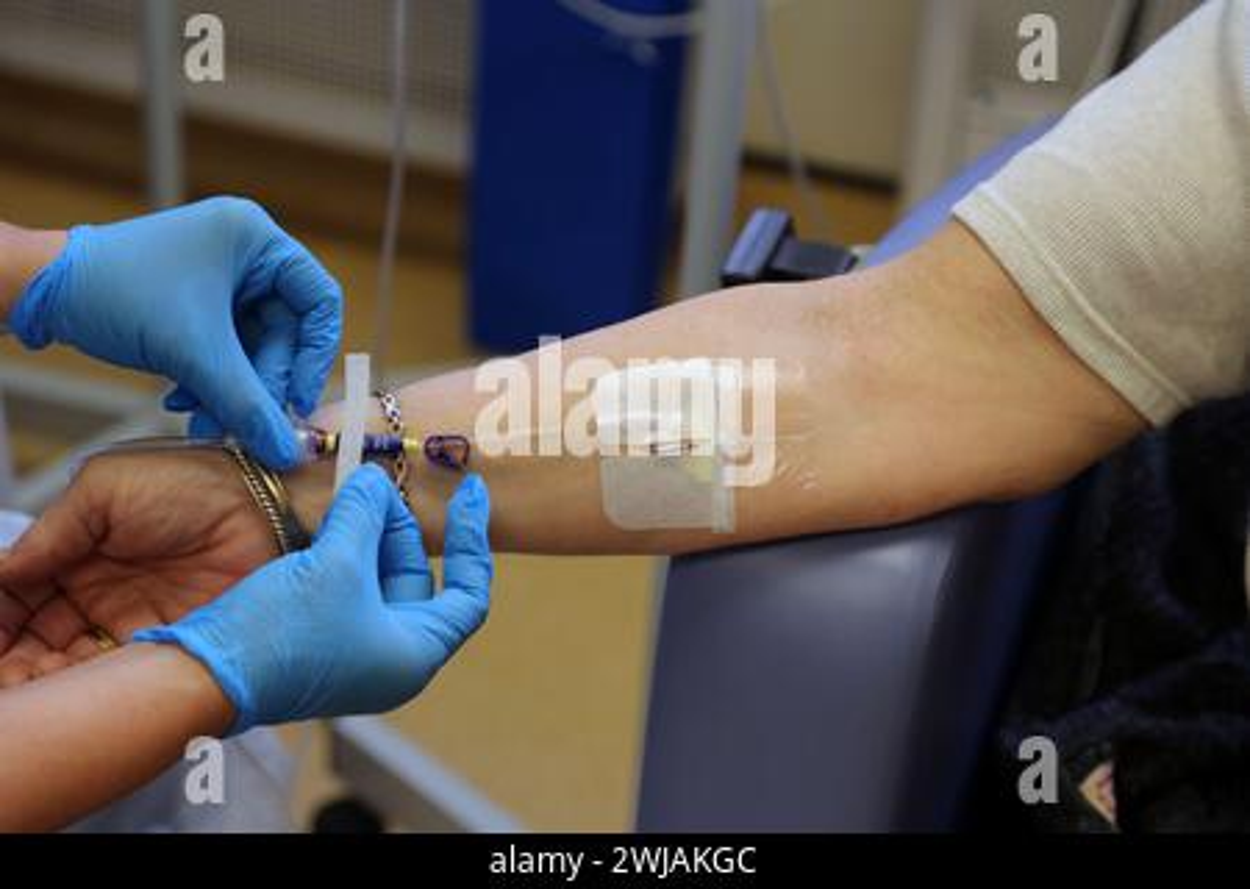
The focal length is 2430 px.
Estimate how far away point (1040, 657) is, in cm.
122.4
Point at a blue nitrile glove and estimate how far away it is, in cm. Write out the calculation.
Position in the image: (345, 612)
Opposite edges: (218, 679), (484, 537)
Apparent size = sqrt((484 - 218)**2 + (679 - 537)**2) = 302 px
Actual size ~ 12.5 cm
Depth = focal length * actual size / apparent size = 2430 * 12.5 / 302 = 100.6 cm
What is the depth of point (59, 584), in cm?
111.6
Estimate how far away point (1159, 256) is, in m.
1.076
